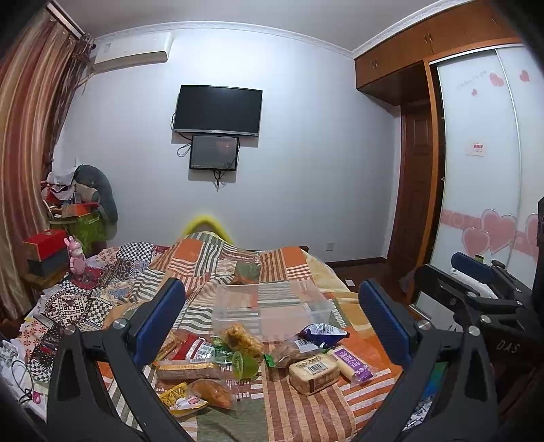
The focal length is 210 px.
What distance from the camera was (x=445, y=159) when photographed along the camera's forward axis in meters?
1.03

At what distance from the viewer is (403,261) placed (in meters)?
2.06

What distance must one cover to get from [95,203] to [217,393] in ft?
5.80

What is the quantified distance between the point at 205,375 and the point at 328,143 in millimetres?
2060

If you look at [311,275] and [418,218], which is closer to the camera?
[311,275]

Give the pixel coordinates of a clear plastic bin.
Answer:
(272,306)

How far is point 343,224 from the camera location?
2.16m

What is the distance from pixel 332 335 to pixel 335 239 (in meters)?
1.91

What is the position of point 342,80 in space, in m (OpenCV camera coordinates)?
(0.753, -1.525, 1.816)

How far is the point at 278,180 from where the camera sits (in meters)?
1.87

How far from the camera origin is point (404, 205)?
6.830 feet

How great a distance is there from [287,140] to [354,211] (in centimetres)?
105.5

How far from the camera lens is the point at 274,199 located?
190.0 cm

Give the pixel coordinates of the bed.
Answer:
(299, 407)

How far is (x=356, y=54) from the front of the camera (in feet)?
5.60

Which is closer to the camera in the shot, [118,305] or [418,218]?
[118,305]

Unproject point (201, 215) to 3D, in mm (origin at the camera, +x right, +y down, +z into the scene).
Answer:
(-628, -44, 1753)

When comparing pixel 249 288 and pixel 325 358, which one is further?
pixel 249 288

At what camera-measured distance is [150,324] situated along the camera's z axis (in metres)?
0.07
